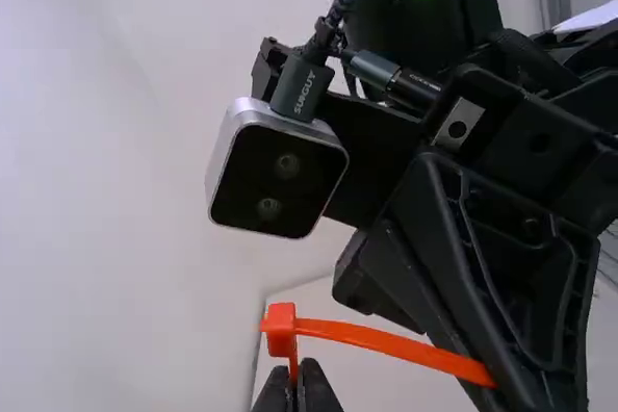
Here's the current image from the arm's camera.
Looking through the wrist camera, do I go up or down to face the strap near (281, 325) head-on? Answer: up
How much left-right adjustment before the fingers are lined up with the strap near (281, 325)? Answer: 0.1 inches left
